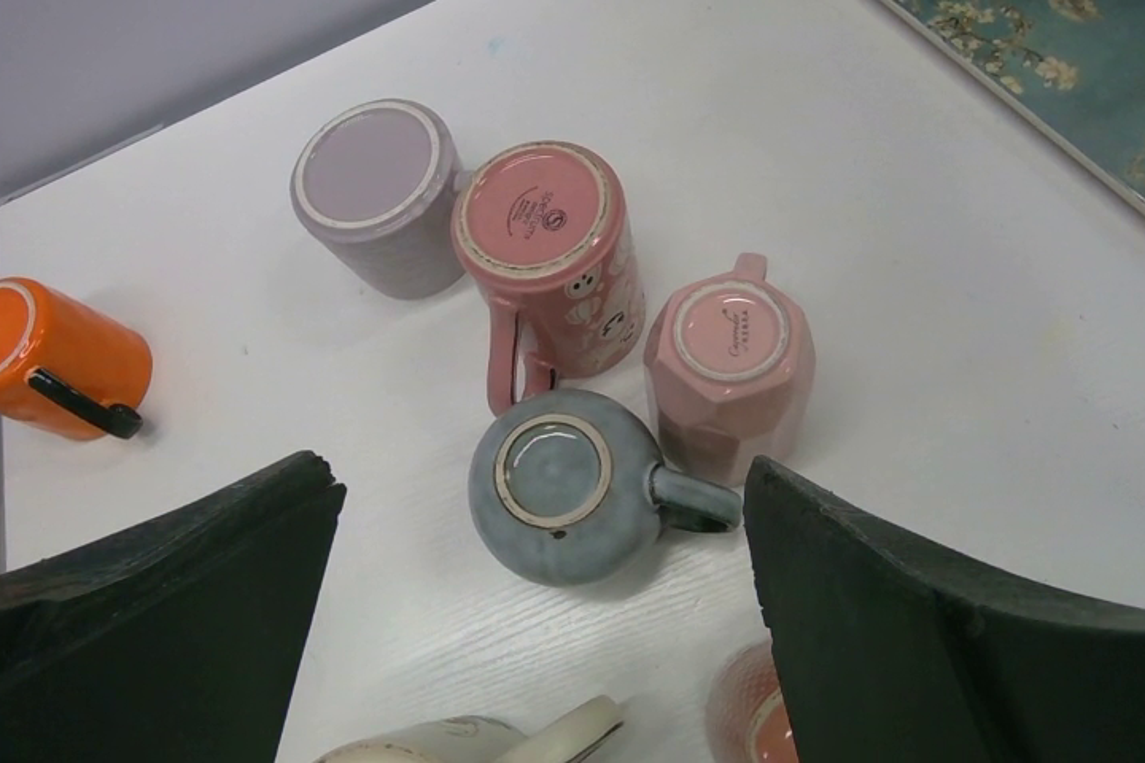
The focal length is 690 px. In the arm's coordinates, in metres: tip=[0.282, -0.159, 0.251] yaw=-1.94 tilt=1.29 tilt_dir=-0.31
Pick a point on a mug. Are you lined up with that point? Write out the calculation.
Mug: pixel (40, 358)
Going straight down, the gripper lands at: (644, 592)
Error right in the picture ≈ -0.345 m
Error up in the picture ≈ 0.129 m
Picture right, in the arm's axes = (cos(yaw), sin(yaw)) = (cos(-1.94), sin(-1.94)) = (-0.361, -0.933)
Picture up, in the arm's axes = (-sin(yaw), cos(yaw)) = (0.933, -0.361)
Move = error right × picture right + error up × picture up = -0.345 × (-0.361, -0.933) + 0.129 × (0.933, -0.361) = (0.245, 0.275) m
Goal = tip + move = (0.282, -0.159) + (0.245, 0.275) = (0.527, 0.116) m
Length of the move = √(0.245² + 0.275²) = 0.368 m
Lined up (within 0.02 m)? 0.368 ≥ 0.02, so no
